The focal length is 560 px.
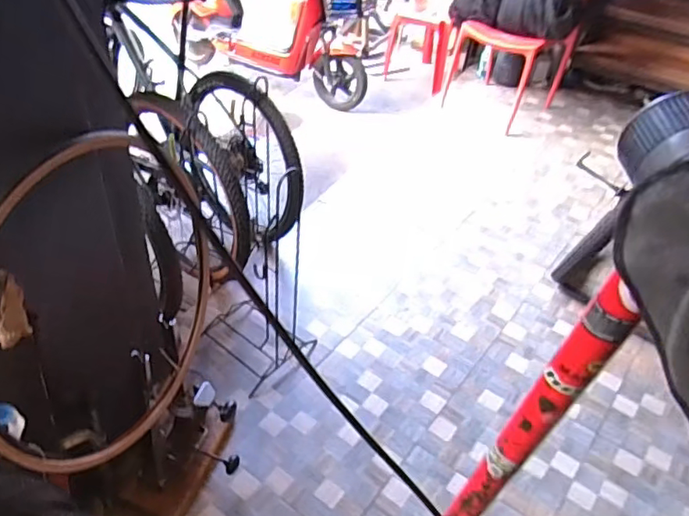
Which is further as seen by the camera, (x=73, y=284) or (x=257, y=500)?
(x=257, y=500)

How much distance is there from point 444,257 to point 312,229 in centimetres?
55.9

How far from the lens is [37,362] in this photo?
3.064 ft

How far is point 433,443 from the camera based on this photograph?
168.8 centimetres

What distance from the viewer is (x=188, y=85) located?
2.278m

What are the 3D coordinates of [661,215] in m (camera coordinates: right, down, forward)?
(0.188, -0.024, 0.373)

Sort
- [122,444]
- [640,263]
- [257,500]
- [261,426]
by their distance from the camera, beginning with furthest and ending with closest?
[261,426] > [257,500] > [122,444] > [640,263]

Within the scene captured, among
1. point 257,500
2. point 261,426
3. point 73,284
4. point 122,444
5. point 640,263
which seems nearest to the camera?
point 640,263

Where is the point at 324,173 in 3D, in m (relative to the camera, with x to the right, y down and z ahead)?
(-0.118, -0.412, 2.825)

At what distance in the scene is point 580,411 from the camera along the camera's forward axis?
1.864 metres

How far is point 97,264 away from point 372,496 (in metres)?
0.972

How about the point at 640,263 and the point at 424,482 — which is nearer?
the point at 640,263

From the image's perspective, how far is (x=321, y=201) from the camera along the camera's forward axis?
2.629m

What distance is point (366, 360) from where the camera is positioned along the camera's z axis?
1.896 metres

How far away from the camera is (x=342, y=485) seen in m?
1.536

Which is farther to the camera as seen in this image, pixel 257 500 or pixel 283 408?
pixel 283 408

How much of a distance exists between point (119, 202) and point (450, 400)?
1205mm

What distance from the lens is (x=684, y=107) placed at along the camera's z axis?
1.357 feet

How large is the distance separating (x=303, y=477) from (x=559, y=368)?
1.187m

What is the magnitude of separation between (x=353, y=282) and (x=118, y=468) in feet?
3.632

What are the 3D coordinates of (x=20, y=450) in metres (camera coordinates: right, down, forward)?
(-0.557, 0.332, 0.874)

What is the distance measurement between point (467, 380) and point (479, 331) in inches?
9.39

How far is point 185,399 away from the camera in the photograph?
1400mm
